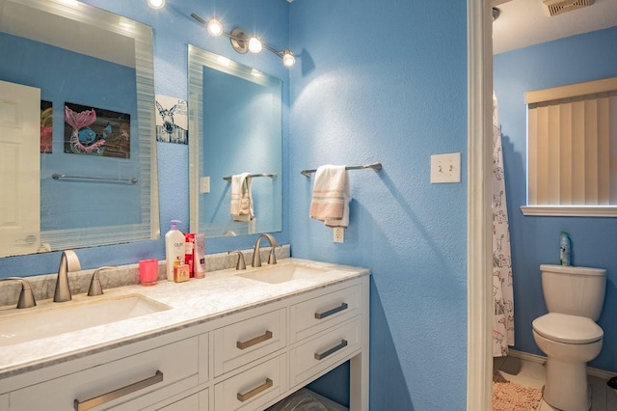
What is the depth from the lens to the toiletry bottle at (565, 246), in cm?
238.7
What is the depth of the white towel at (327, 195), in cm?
168.1
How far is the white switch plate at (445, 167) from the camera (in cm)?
144.8
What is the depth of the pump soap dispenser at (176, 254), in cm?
141.2
